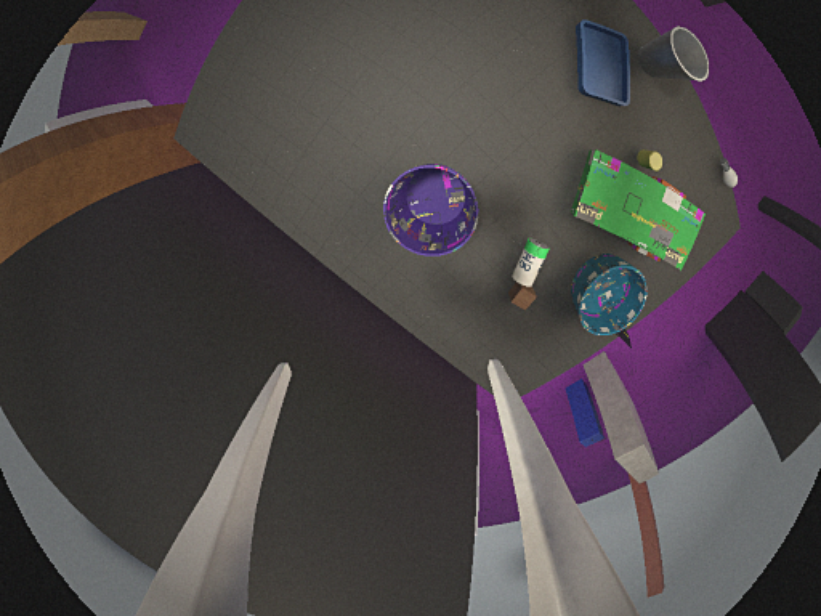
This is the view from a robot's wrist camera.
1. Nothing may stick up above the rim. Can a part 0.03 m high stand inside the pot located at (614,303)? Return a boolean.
true
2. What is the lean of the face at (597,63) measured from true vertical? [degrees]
90°
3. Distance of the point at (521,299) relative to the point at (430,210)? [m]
0.18 m
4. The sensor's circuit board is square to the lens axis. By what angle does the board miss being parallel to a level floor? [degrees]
35°
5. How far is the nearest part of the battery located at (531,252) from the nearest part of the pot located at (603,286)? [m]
0.07 m
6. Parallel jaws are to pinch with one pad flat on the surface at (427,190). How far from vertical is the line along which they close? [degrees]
0°
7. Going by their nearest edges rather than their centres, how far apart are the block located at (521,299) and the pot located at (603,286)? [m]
0.06 m
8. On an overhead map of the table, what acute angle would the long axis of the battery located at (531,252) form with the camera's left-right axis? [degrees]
77°
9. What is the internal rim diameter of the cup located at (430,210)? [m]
0.10 m
